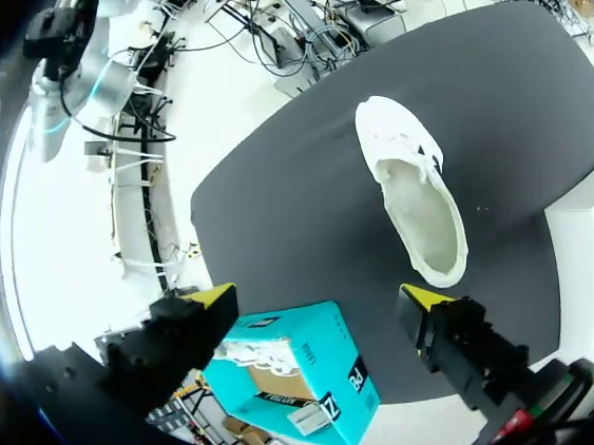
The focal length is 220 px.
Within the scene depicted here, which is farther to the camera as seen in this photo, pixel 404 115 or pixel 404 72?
pixel 404 72

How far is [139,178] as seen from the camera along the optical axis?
2706mm

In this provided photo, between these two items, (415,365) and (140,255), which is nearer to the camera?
(415,365)

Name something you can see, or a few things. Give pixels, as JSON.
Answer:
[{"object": "teal shoebox", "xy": [294, 379]}]

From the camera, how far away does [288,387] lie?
49.0 centimetres

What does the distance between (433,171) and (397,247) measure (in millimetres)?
158

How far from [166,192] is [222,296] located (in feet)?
9.25

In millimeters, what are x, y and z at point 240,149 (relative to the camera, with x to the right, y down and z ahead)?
(-143, -179, 516)

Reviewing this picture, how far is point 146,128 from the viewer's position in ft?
8.69

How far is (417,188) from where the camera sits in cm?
21.1

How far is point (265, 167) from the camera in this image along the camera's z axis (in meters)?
0.47

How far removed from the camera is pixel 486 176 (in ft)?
0.78

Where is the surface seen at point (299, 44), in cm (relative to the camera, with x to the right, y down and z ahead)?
(-1.1, -95.8, 92.2)

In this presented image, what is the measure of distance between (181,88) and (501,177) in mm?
3136

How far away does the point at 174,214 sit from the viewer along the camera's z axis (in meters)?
2.28

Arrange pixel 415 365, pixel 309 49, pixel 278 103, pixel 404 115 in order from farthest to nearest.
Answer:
1. pixel 278 103
2. pixel 309 49
3. pixel 415 365
4. pixel 404 115

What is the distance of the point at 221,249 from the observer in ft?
1.92

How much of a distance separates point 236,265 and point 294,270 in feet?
0.60
